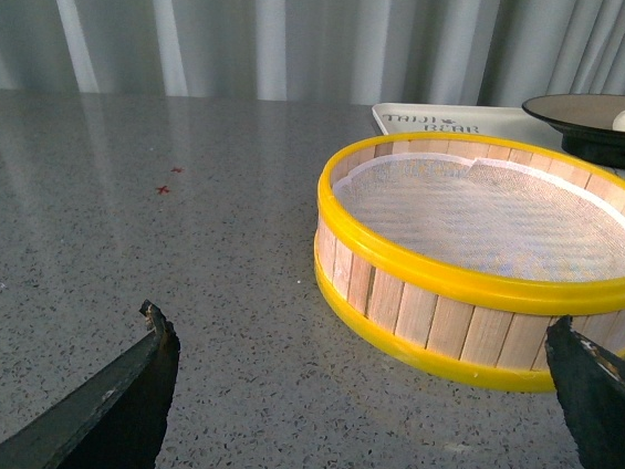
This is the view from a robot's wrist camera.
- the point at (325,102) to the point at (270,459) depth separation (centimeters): 54.5
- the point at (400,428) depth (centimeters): 20.6
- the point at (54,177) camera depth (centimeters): 43.6
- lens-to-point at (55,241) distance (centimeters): 33.6
